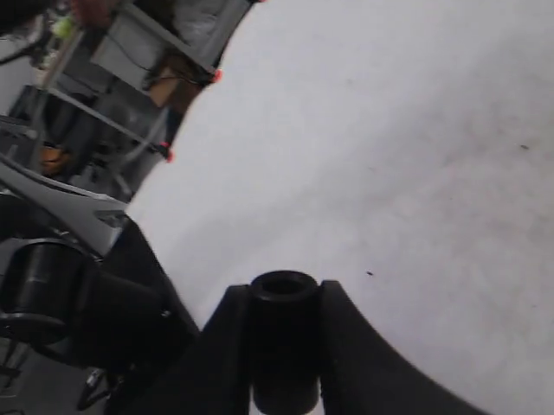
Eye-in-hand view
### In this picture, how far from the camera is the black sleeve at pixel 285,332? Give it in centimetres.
Around 10.4 cm.

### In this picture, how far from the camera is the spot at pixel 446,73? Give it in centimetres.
Around 34.9 cm.

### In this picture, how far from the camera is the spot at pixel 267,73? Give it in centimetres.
Around 56.4 cm.

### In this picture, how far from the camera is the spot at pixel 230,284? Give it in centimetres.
Around 42.3 cm.

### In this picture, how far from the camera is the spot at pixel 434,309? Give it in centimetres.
Around 27.0 cm.

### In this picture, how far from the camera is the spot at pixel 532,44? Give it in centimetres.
Around 30.5 cm.

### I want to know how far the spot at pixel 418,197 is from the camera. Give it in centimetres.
Around 31.5 cm.

